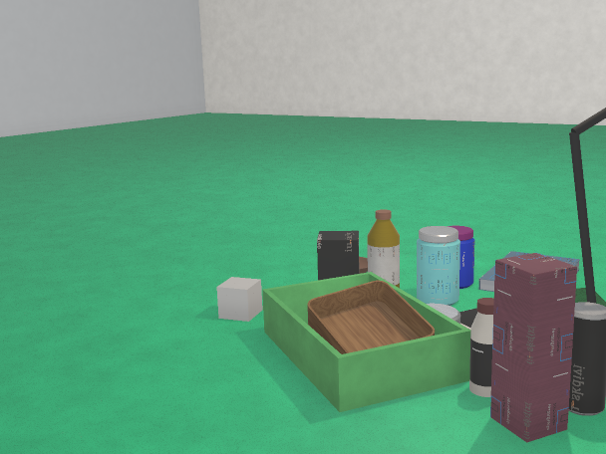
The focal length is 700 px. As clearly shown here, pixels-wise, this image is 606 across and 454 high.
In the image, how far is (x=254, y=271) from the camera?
150.6cm

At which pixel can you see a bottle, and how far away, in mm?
[384, 248], 1314 mm

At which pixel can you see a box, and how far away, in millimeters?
(532, 344), 787 millimeters

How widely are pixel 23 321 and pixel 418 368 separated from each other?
729mm

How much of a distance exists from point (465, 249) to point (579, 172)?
1.455 feet

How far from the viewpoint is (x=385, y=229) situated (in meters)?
1.31

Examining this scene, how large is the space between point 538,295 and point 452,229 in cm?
49.1

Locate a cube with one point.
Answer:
(239, 299)

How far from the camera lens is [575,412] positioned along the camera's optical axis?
0.87 m

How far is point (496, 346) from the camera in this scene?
84.5 centimetres

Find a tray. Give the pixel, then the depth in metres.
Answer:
(366, 318), 1.069 metres

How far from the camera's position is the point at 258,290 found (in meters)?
1.26

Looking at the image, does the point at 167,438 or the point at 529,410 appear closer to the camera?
the point at 529,410

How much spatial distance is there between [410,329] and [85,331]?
555 mm

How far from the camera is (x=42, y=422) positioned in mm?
911

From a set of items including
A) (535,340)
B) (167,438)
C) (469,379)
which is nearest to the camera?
(535,340)

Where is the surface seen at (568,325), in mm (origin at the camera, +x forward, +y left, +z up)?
(803, -306, -113)

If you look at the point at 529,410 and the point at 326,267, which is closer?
the point at 529,410

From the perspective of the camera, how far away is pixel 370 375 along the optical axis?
910mm

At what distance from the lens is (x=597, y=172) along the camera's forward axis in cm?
252.6

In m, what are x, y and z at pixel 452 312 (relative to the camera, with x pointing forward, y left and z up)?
(1.135, -0.242, -0.138)
